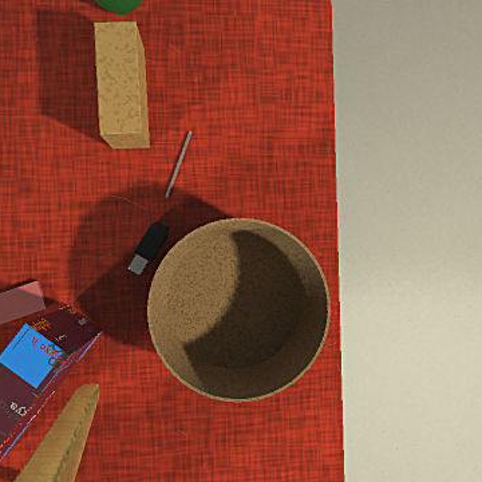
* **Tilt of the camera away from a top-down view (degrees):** 4 degrees
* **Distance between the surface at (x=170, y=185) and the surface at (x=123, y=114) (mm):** 80 mm
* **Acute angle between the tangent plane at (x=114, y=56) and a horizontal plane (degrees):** 0 degrees
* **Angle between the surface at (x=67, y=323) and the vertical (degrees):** 0 degrees
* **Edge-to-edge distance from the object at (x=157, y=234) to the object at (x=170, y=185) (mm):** 23 mm
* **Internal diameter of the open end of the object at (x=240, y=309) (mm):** 137 mm
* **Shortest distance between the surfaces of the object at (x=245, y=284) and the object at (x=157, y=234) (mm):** 18 mm
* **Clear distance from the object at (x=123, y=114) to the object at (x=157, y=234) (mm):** 68 mm
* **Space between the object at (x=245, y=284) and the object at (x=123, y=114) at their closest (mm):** 89 mm
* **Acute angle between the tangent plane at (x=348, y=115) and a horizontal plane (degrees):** 0 degrees
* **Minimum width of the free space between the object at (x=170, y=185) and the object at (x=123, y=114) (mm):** 28 mm
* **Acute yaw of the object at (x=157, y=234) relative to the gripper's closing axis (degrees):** 57 degrees
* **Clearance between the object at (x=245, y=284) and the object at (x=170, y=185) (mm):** 48 mm
